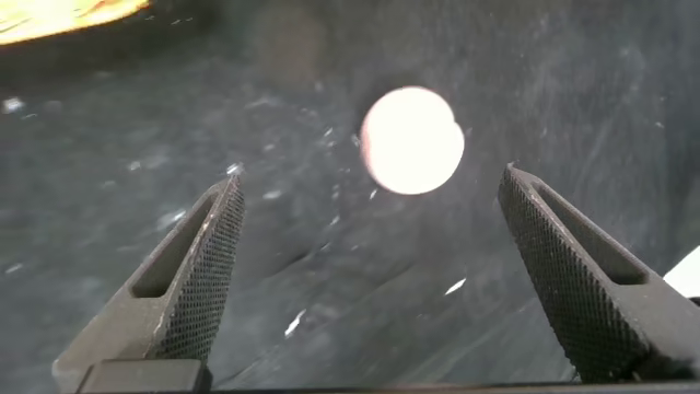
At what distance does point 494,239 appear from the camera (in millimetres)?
325

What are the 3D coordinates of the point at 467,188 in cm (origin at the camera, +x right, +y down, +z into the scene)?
(10.7, -0.6, 30.3)

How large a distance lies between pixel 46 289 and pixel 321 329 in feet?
0.537

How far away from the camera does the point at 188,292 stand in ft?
0.265

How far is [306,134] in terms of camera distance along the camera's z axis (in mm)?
235

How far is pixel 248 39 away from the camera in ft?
0.695

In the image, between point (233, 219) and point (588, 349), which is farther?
point (233, 219)

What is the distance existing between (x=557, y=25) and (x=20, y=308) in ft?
1.477

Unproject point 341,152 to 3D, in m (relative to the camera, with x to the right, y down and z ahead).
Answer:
(-0.001, -0.030, 0.247)

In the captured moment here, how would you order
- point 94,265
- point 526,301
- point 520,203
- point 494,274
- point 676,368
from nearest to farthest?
point 676,368
point 520,203
point 94,265
point 494,274
point 526,301

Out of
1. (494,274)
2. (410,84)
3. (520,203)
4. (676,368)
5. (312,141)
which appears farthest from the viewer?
(494,274)

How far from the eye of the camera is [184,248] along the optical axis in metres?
0.089

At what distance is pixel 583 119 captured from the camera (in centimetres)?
36.3

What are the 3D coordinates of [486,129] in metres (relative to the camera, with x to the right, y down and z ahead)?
(0.124, -0.057, 0.305)

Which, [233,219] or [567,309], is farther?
[233,219]

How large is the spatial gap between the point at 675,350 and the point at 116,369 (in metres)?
0.098

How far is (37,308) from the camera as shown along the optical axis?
0.592ft

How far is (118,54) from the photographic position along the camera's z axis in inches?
7.25

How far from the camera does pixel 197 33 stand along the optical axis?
0.199 meters

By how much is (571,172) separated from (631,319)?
1.151ft

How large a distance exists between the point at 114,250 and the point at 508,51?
33.0 centimetres

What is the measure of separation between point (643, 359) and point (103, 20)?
24.1 centimetres
